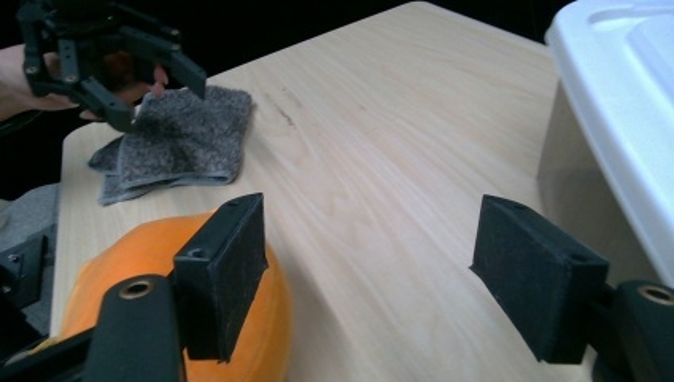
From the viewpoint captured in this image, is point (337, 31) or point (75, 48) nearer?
point (75, 48)

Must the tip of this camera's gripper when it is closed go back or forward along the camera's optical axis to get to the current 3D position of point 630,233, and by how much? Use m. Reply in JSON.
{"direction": "forward", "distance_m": 0.044}

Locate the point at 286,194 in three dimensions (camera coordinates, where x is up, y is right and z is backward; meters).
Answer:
(-0.004, -0.047, -0.329)

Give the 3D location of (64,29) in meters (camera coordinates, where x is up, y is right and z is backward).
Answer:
(0.124, -0.210, -0.265)

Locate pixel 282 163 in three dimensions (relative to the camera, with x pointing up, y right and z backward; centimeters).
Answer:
(2.9, -5.7, -36.2)

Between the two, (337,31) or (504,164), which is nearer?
(504,164)

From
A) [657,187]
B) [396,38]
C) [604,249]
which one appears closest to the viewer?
[657,187]

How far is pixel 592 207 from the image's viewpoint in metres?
0.19

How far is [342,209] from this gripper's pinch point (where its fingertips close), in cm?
19.5

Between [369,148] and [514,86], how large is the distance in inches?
7.48

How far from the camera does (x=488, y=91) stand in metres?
0.40

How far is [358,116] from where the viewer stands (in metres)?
0.40

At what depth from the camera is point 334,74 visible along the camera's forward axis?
475 mm

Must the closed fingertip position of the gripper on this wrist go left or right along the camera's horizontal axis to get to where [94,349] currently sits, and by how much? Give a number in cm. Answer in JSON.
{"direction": "left", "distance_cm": 4.4}

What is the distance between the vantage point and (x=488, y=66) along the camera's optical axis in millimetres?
433

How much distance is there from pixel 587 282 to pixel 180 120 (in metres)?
0.40

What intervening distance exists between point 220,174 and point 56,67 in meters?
0.15

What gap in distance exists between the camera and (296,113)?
0.42 meters

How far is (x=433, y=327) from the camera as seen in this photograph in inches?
8.92

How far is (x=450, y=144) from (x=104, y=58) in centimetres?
33.3

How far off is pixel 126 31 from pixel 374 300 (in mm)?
299

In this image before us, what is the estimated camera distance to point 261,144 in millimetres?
390

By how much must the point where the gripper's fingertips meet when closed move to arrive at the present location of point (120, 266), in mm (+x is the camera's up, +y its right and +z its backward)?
(-31, -115, -56)

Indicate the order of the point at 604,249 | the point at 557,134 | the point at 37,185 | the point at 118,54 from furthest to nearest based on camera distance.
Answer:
the point at 37,185, the point at 118,54, the point at 557,134, the point at 604,249

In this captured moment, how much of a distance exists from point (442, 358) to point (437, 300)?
39 mm

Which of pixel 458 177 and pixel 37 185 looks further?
pixel 37 185

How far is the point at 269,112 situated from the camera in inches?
17.01
